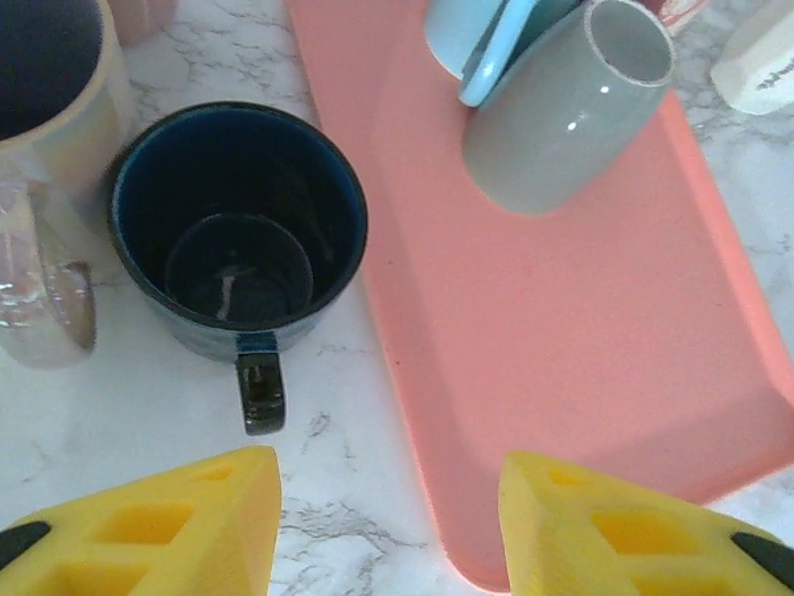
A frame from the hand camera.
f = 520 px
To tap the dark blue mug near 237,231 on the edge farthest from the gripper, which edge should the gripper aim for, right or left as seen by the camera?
left
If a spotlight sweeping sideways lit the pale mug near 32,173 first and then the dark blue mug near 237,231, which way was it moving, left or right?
right
